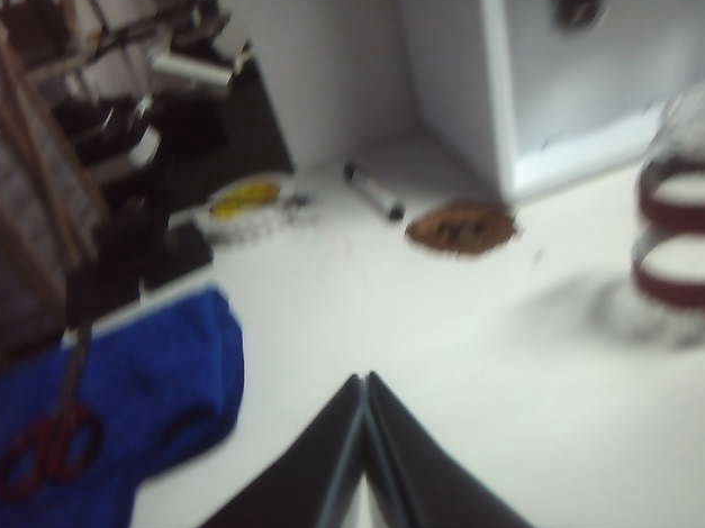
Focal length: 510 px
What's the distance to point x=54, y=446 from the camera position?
35.2 cm
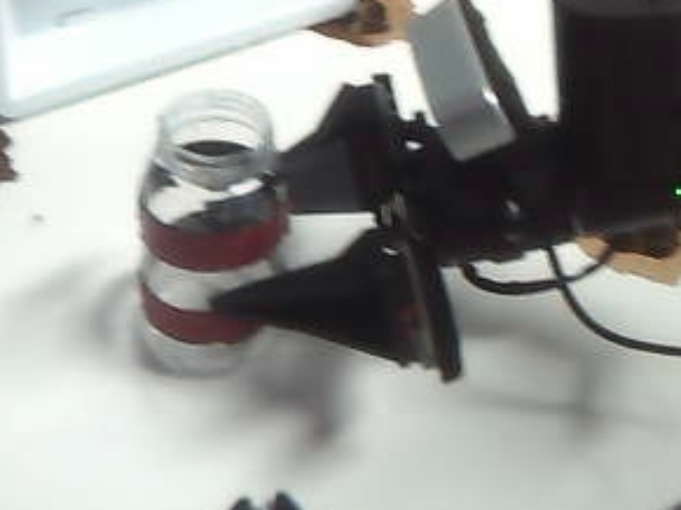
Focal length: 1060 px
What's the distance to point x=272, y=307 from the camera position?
43.6 cm
